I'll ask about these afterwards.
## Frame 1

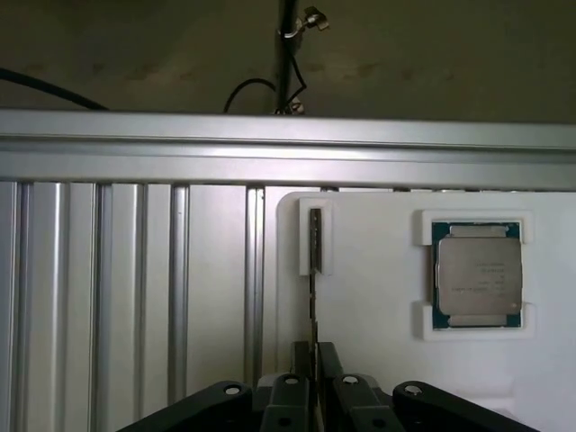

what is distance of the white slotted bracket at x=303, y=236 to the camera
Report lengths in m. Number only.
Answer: 0.160
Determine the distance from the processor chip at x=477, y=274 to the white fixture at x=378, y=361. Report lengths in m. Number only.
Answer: 0.066
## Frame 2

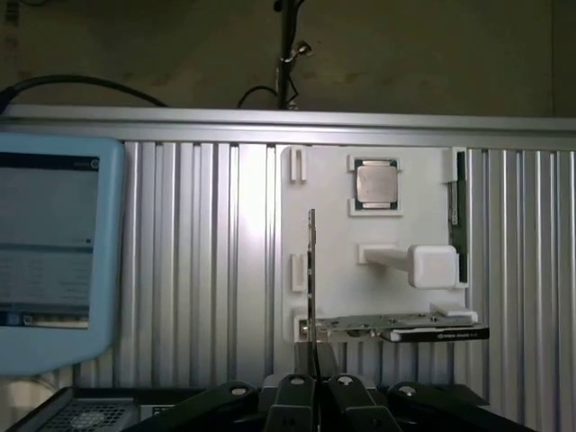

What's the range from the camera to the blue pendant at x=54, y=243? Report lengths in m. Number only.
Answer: 0.336
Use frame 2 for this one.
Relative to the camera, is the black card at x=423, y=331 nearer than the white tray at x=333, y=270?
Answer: Yes
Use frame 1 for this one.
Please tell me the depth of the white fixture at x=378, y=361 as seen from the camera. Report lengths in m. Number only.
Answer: 0.182
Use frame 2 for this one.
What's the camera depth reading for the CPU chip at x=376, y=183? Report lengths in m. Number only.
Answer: 0.368
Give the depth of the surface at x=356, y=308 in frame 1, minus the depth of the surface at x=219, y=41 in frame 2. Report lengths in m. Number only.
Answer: -1.093
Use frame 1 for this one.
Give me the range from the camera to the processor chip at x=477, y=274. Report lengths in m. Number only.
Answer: 0.172
